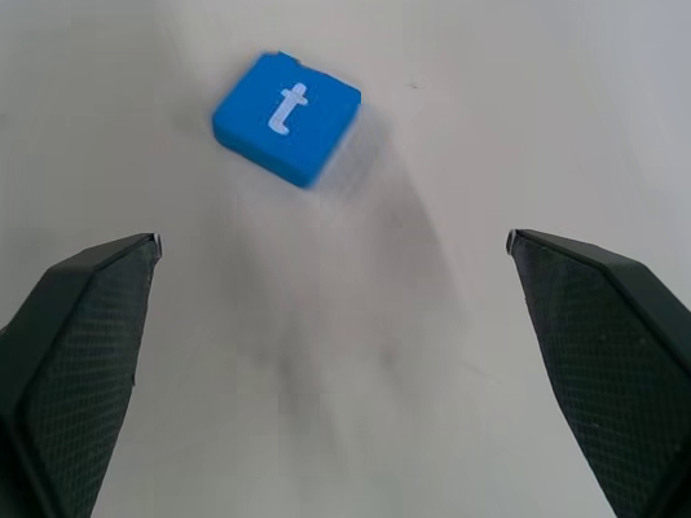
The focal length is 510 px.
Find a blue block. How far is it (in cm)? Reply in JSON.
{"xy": [286, 115], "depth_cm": 14.5}
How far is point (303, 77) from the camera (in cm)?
15.1
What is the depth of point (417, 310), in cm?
13.6
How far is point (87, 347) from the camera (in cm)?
6.9
